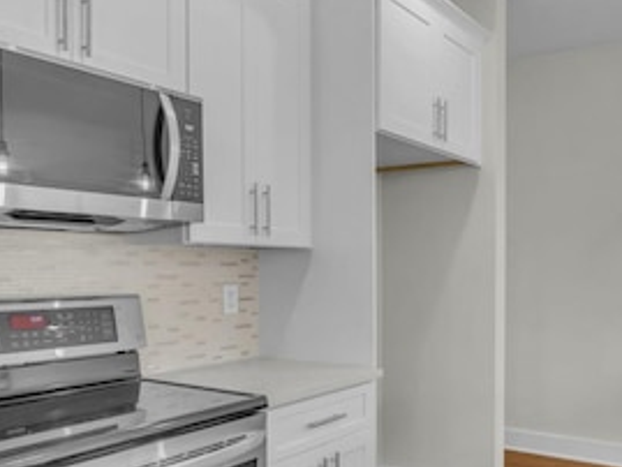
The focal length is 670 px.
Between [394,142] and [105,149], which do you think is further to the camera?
[394,142]

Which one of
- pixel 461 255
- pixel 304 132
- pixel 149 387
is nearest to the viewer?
pixel 149 387

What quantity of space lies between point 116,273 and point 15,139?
0.72 metres

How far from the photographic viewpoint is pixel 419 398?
11.4 feet

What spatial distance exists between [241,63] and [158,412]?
48.4 inches

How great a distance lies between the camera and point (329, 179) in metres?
2.62

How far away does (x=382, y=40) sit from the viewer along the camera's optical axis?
2592 millimetres

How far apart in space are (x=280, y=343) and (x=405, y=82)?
118cm

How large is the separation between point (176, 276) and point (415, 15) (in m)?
1.42

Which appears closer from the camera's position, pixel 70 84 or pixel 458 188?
pixel 70 84

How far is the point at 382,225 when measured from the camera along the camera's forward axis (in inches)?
146

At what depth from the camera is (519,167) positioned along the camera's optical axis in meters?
4.35

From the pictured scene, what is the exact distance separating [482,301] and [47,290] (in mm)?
1998

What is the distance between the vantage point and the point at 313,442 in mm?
2167

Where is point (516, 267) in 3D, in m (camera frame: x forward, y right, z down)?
(4.33, 1.38, 0.23)

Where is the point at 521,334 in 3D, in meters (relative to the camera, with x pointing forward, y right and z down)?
(4.28, 1.40, 0.67)

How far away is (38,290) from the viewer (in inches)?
85.5

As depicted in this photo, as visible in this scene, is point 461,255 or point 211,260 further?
point 461,255

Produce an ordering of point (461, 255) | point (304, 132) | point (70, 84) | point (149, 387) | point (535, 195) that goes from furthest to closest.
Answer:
point (535, 195), point (461, 255), point (304, 132), point (149, 387), point (70, 84)

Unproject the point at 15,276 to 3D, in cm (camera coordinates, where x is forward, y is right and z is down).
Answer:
(213, -85, 14)

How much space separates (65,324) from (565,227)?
122 inches

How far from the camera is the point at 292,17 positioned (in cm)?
262

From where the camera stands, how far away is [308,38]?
269 centimetres
